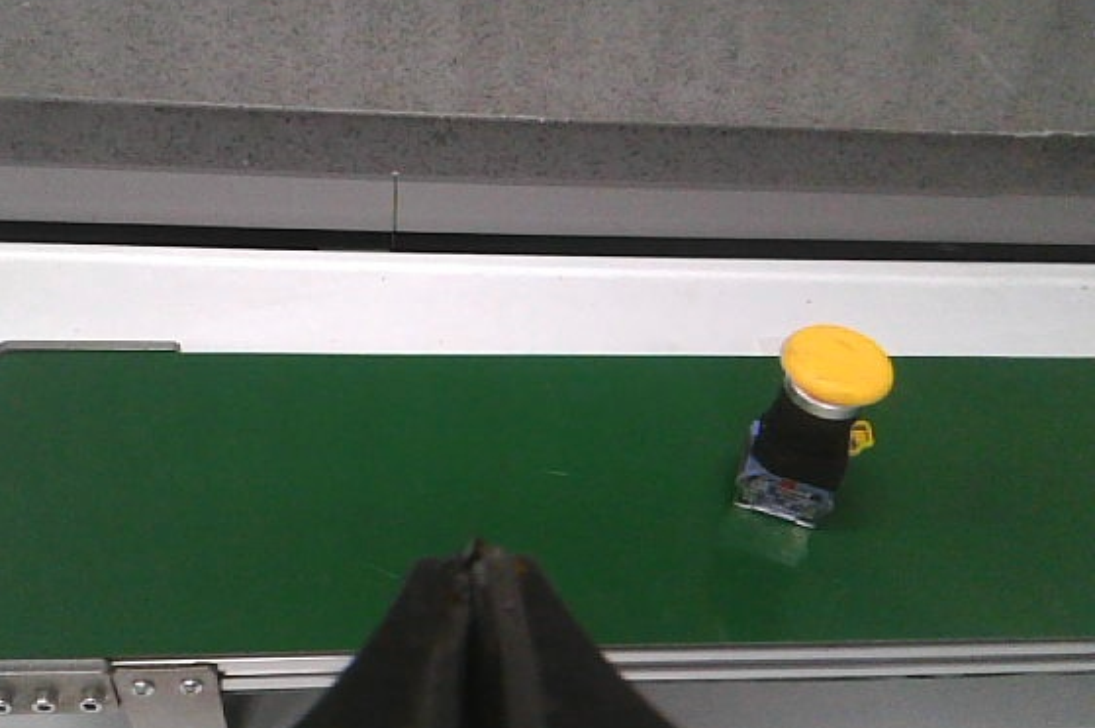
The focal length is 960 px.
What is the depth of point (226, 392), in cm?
40.4
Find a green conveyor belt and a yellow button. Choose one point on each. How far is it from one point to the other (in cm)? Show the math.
Green conveyor belt: at (143, 503), depth ≈ 36.1 cm
Yellow button: at (835, 364), depth ≈ 35.1 cm
Offset in the image plane ≈ 26.0 cm
Depth offset = 36.1 - 35.1 = 1.0 cm
Straight-line distance = √(offset in the image plane² + depth offset²) = √(26.0² + 1.0²) = 26.0 cm
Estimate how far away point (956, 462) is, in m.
0.403
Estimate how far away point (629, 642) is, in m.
0.333
